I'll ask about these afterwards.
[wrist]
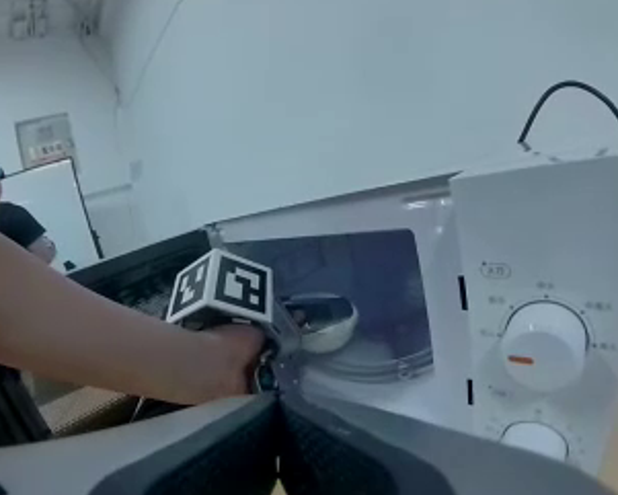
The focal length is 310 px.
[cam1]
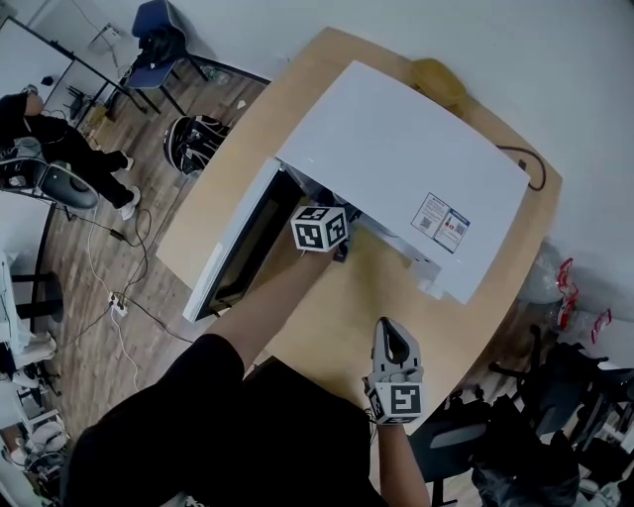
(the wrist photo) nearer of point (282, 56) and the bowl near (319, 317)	The bowl near (319, 317)
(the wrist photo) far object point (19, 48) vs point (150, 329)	Point (19, 48)
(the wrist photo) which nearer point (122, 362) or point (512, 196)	Point (512, 196)
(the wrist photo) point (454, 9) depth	54 cm
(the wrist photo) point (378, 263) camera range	55 cm
